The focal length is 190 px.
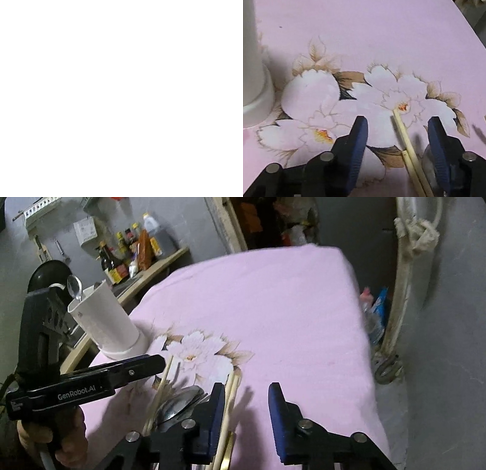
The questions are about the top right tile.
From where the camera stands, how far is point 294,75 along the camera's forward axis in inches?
6.15

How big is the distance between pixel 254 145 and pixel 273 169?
59mm

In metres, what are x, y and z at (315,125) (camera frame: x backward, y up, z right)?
(-0.139, -0.021, -0.037)

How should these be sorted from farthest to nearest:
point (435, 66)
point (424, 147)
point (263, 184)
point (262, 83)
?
point (435, 66) > point (424, 147) > point (262, 83) > point (263, 184)

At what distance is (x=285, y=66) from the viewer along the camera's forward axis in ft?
0.527

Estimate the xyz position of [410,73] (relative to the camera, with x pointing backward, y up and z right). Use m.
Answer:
(-0.189, 0.026, 0.048)

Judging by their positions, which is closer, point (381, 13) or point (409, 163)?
point (409, 163)

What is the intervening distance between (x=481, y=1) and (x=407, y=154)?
73.2 centimetres

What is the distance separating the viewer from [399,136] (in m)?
0.147

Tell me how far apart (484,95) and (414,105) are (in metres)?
0.105

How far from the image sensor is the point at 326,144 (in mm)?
132

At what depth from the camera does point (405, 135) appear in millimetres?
141

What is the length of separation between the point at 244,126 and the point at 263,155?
0.095ft

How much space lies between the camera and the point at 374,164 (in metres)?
0.128

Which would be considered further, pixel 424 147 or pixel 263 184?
pixel 424 147

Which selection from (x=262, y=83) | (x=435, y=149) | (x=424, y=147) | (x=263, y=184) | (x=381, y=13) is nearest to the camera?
(x=263, y=184)

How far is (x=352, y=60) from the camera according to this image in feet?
0.590

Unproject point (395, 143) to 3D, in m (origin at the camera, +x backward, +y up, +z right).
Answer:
(-0.142, -0.035, 0.023)

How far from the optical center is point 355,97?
0.508ft

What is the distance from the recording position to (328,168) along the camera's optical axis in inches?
3.15

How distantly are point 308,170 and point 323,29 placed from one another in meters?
0.159

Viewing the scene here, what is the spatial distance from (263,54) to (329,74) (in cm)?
7.2
